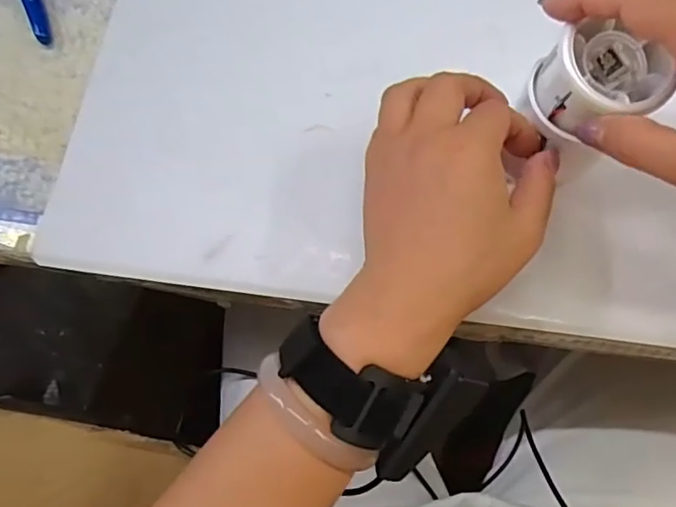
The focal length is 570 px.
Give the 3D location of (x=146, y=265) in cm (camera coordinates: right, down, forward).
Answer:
(-10.9, 0.8, 33.6)

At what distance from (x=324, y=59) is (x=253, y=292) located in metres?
0.157

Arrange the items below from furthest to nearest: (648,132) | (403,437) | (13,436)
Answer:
1. (13,436)
2. (403,437)
3. (648,132)

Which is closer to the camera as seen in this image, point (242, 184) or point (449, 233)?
point (449, 233)

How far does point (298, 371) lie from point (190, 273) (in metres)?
0.112

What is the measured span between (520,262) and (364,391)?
0.093 metres

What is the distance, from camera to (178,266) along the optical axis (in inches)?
13.19

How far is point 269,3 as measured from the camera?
15.21 inches

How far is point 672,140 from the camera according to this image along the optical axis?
22.1cm

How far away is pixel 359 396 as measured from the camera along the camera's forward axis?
24.3cm

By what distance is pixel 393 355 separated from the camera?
0.801ft

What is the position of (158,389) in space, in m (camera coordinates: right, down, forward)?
(-0.234, 0.180, 0.768)

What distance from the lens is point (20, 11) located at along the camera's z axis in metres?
0.399

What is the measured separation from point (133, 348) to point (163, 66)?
0.480m

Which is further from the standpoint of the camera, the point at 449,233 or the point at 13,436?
the point at 13,436

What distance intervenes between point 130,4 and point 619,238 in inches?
13.65

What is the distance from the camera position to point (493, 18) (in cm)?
37.6

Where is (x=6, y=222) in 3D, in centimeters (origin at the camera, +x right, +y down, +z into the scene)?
(-19.4, -1.7, 35.1)

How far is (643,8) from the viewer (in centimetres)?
22.6

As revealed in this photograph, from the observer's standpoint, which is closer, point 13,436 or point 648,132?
point 648,132

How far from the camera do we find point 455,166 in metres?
0.251

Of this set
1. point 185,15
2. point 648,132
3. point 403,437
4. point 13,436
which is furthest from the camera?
point 185,15

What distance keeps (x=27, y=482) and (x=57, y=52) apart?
10.41 inches
